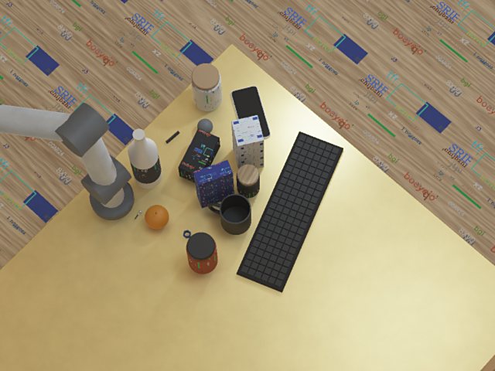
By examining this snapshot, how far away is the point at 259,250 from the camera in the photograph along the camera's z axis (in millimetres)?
3805

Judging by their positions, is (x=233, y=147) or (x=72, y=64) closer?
(x=233, y=147)

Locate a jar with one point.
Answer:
[206, 87]

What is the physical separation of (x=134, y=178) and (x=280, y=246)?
428mm

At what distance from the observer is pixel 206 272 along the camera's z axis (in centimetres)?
378.6

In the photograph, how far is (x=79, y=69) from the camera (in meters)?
4.786

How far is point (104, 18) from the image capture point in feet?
15.903

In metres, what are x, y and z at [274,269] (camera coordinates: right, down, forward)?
(0.070, 0.219, 3.789)

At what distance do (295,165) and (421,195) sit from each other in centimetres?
85.8

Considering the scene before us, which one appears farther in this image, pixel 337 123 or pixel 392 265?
pixel 337 123

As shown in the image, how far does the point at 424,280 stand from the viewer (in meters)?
3.788

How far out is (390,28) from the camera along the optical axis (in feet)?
15.815

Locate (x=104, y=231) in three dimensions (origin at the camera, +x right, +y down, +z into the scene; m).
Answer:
(-0.380, 0.122, 3.845)

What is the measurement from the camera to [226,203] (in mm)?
3811

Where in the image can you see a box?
(248, 141)

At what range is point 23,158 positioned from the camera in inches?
184.41

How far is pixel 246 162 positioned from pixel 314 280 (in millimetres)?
358

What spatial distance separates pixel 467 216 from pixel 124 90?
118.3 centimetres
